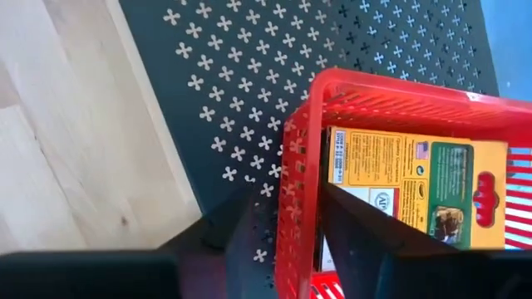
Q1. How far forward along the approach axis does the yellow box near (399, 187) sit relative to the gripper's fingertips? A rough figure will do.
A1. 0.03 m.

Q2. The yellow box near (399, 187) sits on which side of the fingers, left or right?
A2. Right.

